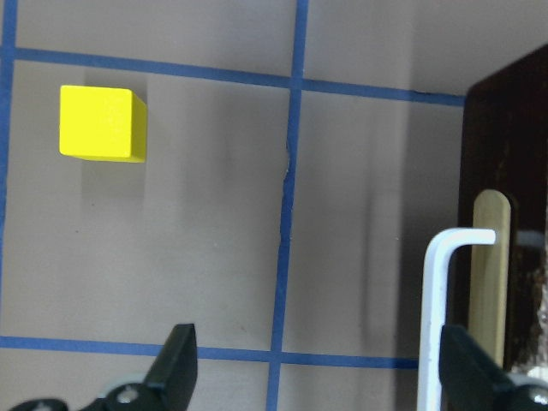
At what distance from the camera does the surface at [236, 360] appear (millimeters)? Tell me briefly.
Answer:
Looking through the camera, the surface at [236, 360] is about 342 mm away.
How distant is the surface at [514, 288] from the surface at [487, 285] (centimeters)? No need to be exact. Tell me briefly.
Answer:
The distance separating the surface at [487, 285] and the surface at [514, 288] is roughly 2 cm.
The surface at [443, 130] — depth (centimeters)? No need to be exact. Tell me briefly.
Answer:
The distance between the lens and the surface at [443, 130] is 36 cm.
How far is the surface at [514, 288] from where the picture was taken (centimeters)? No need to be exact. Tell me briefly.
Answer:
From the lens, the surface at [514, 288] is about 19 cm away.
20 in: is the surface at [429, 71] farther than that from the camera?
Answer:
No
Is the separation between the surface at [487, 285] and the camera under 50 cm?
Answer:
Yes
